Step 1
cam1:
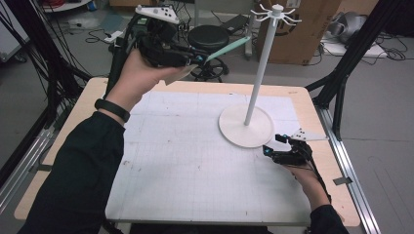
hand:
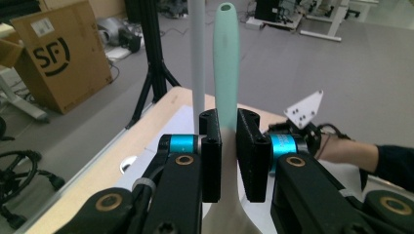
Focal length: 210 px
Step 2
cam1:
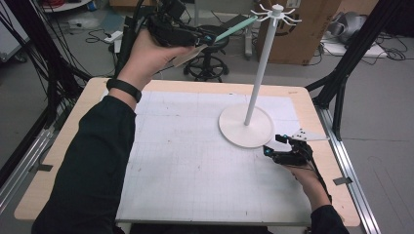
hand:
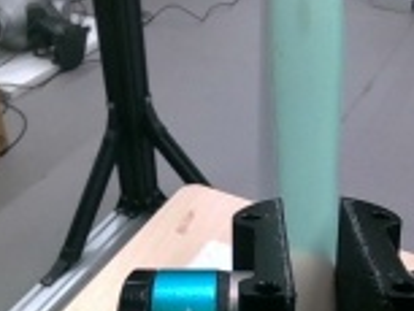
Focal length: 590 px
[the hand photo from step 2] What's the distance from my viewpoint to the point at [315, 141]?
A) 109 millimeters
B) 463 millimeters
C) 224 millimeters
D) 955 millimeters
A)
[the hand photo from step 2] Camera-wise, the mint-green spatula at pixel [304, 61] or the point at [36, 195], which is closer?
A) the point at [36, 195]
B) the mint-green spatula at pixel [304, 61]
B)
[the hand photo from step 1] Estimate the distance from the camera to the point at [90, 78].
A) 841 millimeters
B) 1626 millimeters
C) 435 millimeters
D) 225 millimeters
B)
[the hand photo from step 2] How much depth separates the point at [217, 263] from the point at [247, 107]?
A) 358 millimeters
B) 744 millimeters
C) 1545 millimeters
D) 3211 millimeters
C)
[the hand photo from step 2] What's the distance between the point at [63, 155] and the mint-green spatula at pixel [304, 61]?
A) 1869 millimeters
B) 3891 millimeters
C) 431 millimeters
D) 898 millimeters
A)
